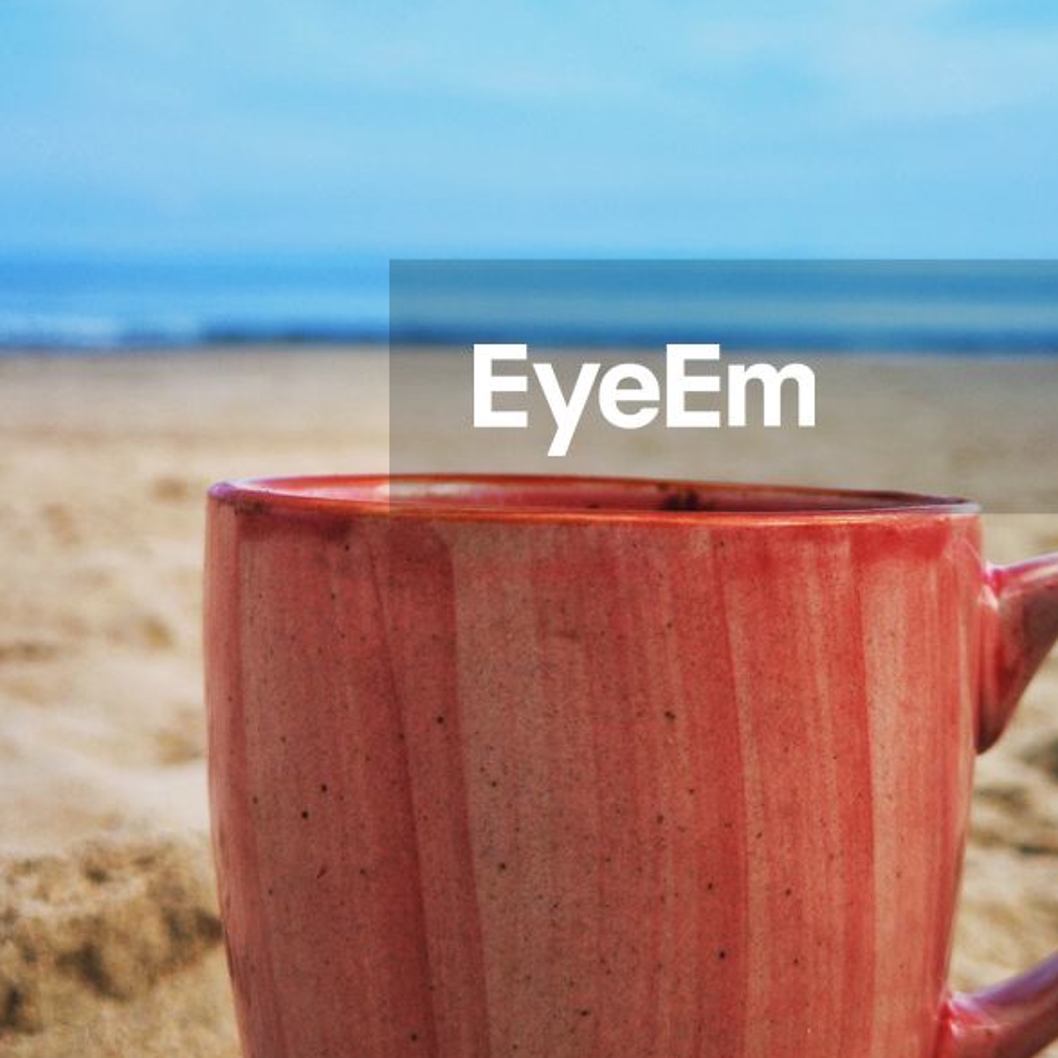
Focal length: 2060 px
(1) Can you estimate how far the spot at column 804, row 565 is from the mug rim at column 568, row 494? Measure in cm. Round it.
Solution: 7
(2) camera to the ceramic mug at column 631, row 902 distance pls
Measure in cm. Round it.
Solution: 19
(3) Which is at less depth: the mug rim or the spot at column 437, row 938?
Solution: spot at column 437, row 938
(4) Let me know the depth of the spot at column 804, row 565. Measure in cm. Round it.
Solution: 20
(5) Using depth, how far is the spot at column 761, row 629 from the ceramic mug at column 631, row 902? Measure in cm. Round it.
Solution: 3
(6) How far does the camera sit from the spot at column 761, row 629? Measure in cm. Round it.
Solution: 20
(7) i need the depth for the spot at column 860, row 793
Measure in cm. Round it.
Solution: 20
